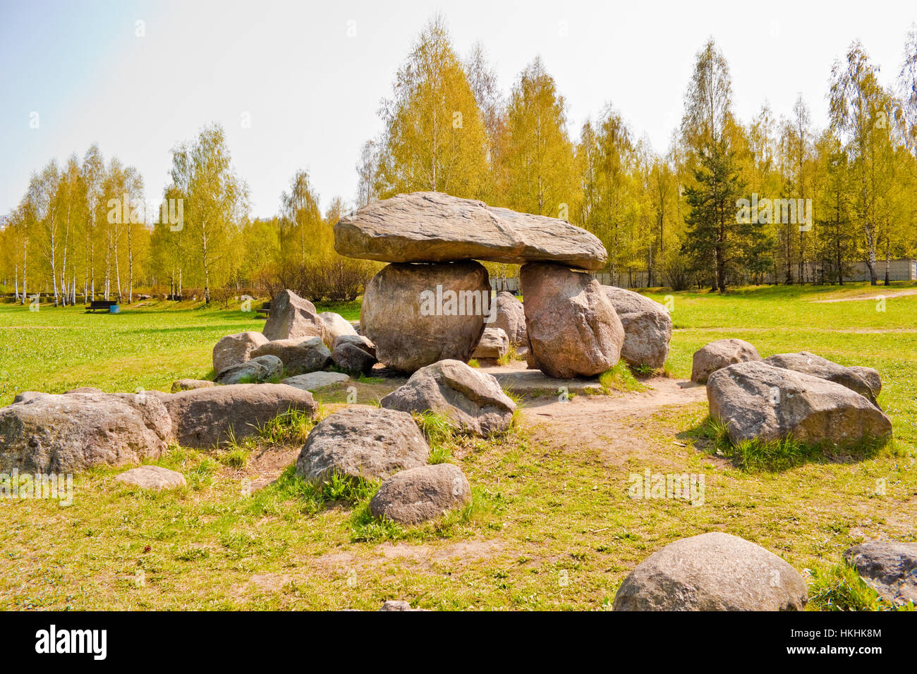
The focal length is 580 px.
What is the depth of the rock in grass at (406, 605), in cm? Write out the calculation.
Opposite edges: (379, 609), (428, 609)
Actual span ~ 30.4 cm
Span in the image = 428 - 379 = 49 px
Depth = focal length * actual span / span in the image = 580 * 30.4 / 49 = 359.8 cm
